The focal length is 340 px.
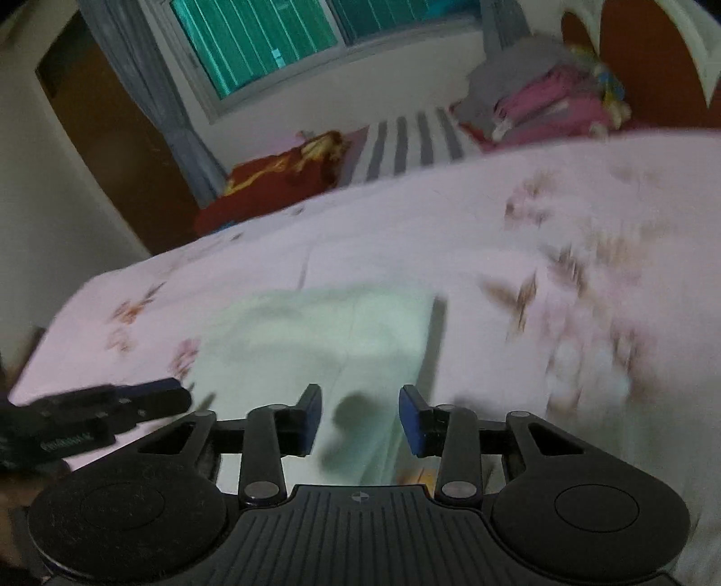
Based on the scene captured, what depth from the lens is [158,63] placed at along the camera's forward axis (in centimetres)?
129.0

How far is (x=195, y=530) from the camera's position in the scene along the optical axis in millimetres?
42

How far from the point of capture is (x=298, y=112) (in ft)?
5.344

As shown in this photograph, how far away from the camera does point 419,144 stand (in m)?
1.215

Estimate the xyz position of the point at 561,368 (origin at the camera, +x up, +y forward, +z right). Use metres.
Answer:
(-0.037, 0.187, 0.129)

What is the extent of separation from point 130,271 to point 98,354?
0.253 metres

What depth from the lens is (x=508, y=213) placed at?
0.979 ft

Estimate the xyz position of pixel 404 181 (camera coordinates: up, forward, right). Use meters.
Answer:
(0.166, 0.404, 0.056)

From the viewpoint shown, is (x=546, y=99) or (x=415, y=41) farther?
(x=415, y=41)

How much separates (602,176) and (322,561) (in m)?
0.411

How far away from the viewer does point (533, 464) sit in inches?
2.39

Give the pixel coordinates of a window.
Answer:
[270, 37]

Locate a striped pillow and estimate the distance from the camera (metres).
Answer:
(410, 145), 1.238 metres

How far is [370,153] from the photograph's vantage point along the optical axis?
1318 mm

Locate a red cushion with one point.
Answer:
(278, 175)

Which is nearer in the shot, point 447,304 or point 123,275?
point 447,304

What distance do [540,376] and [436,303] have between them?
0.101 metres

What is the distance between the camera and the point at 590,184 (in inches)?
11.07

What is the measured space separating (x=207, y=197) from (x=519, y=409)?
2136mm
